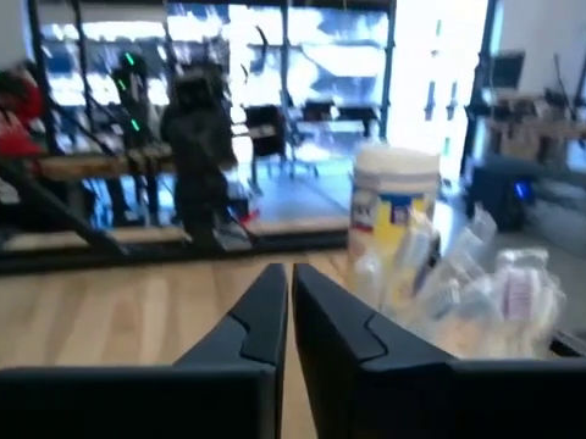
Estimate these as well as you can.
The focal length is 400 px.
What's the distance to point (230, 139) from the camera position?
443 mm
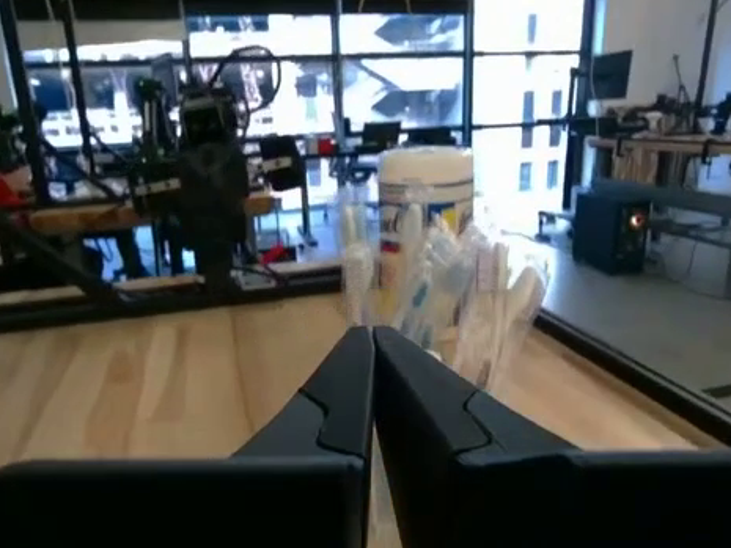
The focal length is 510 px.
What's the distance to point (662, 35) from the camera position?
4213 mm
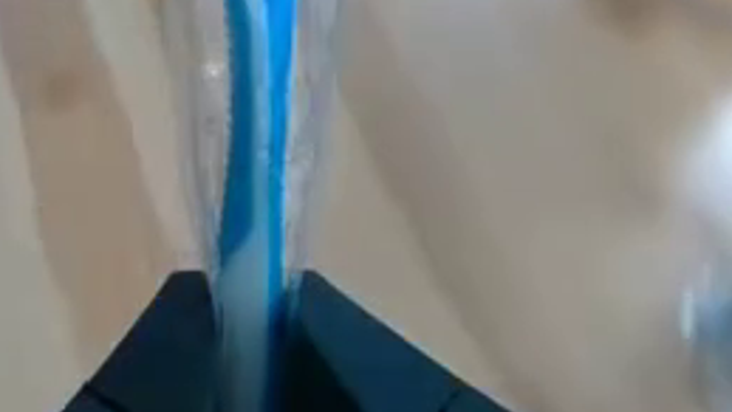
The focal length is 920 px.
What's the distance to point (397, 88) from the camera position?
403 mm
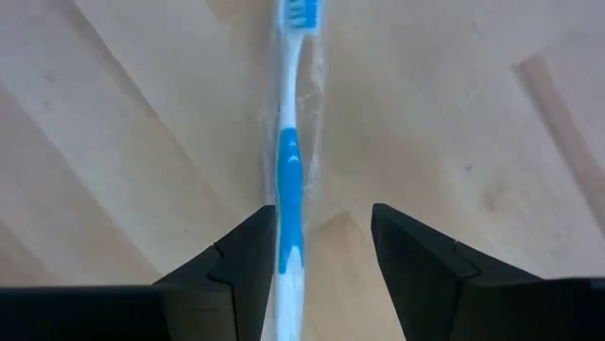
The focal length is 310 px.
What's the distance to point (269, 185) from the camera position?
133 mm
